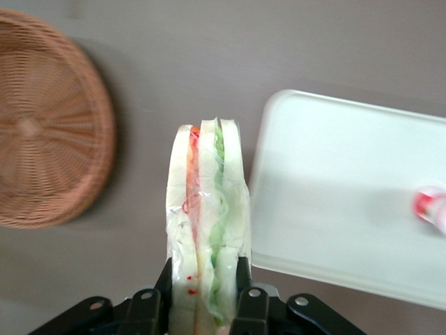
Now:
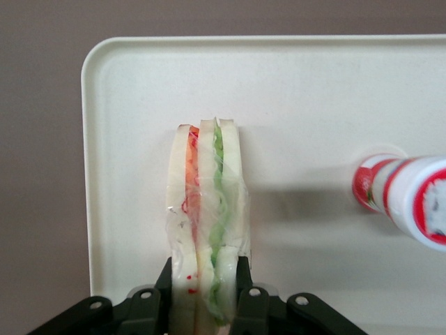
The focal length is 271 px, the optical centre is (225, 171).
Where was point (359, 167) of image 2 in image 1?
[421, 194]
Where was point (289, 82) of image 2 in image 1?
[393, 136]
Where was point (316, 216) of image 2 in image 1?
[387, 217]
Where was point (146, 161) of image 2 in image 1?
[293, 166]
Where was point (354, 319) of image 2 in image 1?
[393, 280]
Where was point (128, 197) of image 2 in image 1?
[276, 184]
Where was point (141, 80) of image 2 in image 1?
[302, 117]
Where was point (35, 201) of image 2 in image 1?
hidden
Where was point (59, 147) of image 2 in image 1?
hidden
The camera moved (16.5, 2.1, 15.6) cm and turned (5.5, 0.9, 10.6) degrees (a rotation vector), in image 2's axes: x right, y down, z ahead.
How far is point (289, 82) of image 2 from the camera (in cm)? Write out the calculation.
Match in image 1: (393, 136)
Lens distortion: small
Corrected for the turn = (393, 136) rotated by (-5.5, -0.9, -10.6) degrees = (378, 133)
Parallax in x = 378 − 289 = 89 px
Pixels from centre = 378 − 225 = 153 px
Depth = (focal length × move right − pixels from centre × move ahead) / parallax = (271 × 16.5 − 153 × 15.6) / 89 = (4471.5 − 2386.8) / 89 = 2084.7 / 89 = 23.4 cm
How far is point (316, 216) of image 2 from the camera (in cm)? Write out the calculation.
Match in image 1: (387, 217)
Lens distortion: small
Corrected for the turn = (387, 217) rotated by (-5.5, -0.9, -10.6) degrees = (392, 213)
Parallax in x = 392 − 316 = 76 px
Pixels from centre = 392 − 225 = 167 px
Depth = (focal length × move right − pixels from centre × move ahead) / parallax = (271 × 16.5 − 167 × 15.6) / 76 = (4471.5 − 2605.2) / 76 = 1866.3 / 76 = 24.6 cm
